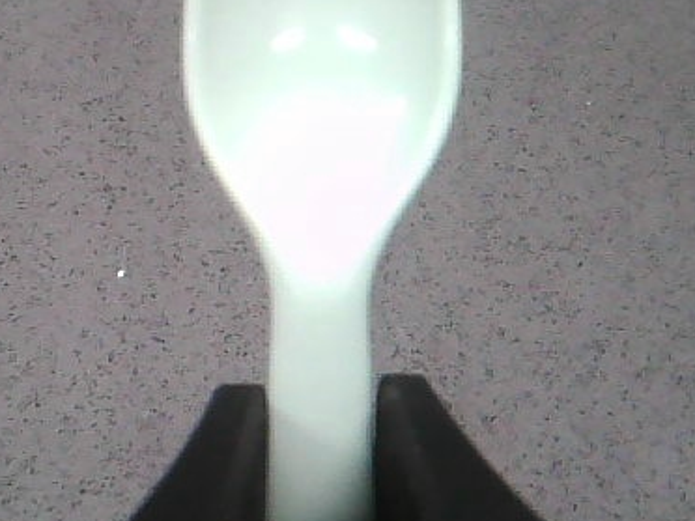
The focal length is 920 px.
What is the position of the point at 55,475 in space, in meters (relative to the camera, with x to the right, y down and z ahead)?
(-0.125, 0.092, 0.396)

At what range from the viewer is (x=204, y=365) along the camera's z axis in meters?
0.44

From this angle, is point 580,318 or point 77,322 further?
point 580,318

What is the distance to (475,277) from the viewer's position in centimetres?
48.9

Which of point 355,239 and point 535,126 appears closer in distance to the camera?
point 355,239

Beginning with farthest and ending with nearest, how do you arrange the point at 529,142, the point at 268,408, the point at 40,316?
1. the point at 529,142
2. the point at 40,316
3. the point at 268,408

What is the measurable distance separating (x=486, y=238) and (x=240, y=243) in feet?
0.44

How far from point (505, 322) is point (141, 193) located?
0.20 m

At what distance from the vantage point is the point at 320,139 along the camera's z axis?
0.14 metres

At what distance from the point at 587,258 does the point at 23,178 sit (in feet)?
1.01

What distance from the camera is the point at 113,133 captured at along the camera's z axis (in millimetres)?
508

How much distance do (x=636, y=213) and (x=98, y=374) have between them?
0.31 metres

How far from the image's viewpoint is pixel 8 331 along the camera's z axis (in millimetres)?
431

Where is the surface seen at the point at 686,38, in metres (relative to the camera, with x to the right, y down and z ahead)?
(0.232, -0.153, 0.633)

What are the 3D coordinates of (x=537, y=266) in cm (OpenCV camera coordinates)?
(10.2, 0.3, 49.9)

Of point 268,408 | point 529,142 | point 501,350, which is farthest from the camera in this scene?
point 529,142

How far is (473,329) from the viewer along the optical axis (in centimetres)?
47.0

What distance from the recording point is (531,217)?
0.52 metres

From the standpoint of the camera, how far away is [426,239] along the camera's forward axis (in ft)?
1.64

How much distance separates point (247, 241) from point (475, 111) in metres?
0.18

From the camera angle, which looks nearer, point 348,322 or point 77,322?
point 348,322

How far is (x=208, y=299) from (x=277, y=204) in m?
0.33

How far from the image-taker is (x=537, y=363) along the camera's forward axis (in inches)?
18.29
